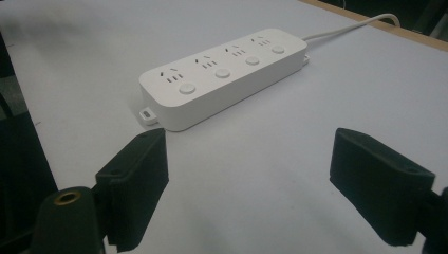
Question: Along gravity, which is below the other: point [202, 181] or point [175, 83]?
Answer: Of point [202, 181] and point [175, 83], point [202, 181] is lower.

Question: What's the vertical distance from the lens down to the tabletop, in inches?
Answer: The lens's height over the tabletop is 6.4 inches.

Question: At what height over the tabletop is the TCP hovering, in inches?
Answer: The fingertips are 3.0 inches off the tabletop.

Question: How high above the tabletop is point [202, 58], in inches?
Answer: Relative to the tabletop, the height of point [202, 58] is 1.2 inches.

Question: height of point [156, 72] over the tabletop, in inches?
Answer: Point [156, 72] is 1.2 inches above the tabletop.

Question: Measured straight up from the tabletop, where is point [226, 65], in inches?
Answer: Point [226, 65] is 1.2 inches above the tabletop.

